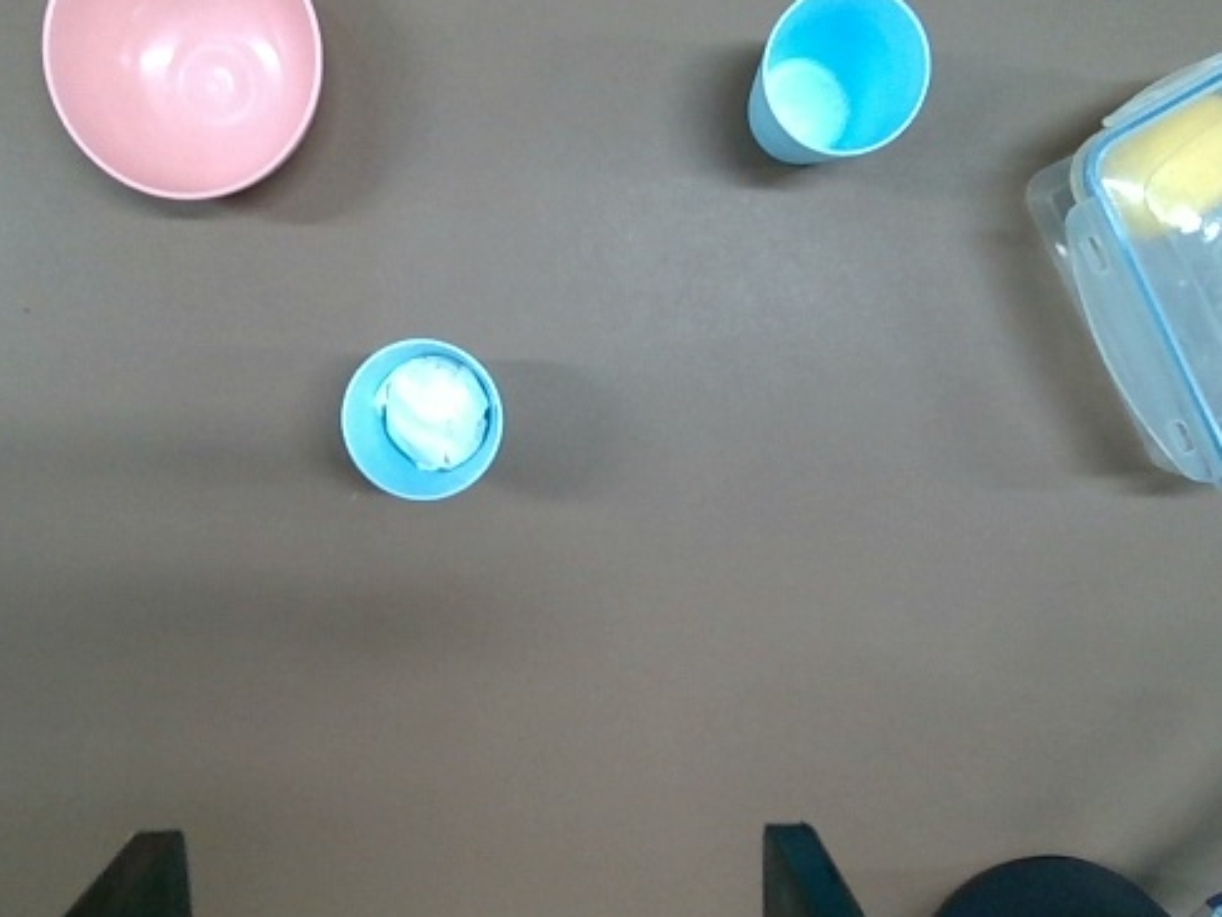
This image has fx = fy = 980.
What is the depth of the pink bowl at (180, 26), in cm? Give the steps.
Actual span ≈ 13.3 cm
Edge pixels: (44, 51), (321, 51)
Span in pixels = 321 - 44 = 277 px
Depth = focal length · actual span / span in pixels = 980 · 13.3 / 277 = 47.1 cm
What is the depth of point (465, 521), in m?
0.557
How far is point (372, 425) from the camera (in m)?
0.523
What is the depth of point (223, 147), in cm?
50.8
